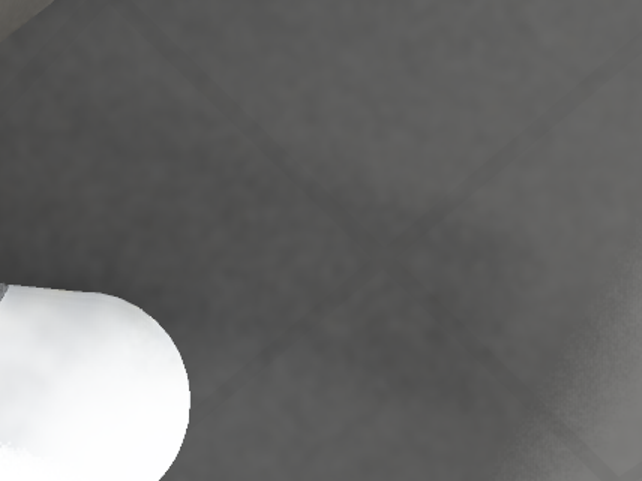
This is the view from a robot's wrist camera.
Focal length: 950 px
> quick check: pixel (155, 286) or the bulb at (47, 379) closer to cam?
the bulb at (47, 379)
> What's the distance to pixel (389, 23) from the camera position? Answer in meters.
approx. 0.108m
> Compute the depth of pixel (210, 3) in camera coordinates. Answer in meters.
approx. 0.106m
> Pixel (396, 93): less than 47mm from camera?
no
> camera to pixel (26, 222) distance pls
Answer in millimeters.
approx. 115mm
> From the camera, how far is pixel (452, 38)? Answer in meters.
approx. 0.110m
